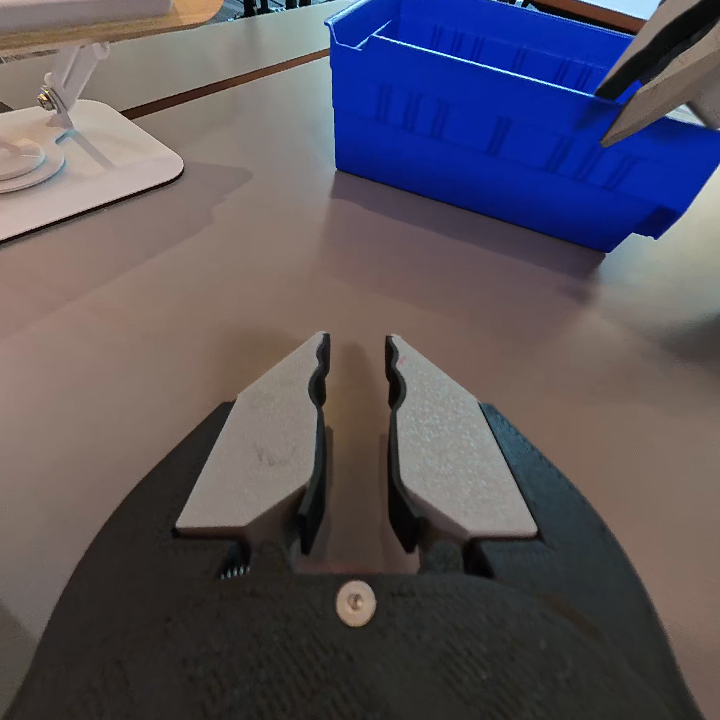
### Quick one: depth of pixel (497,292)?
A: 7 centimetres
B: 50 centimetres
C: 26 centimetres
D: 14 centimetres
C

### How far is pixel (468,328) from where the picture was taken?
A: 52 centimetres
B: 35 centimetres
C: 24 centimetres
C

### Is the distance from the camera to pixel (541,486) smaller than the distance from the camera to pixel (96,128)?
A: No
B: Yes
B

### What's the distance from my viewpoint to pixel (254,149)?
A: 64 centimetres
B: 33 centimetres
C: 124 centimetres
B

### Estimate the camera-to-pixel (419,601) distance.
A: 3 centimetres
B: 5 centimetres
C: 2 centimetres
B

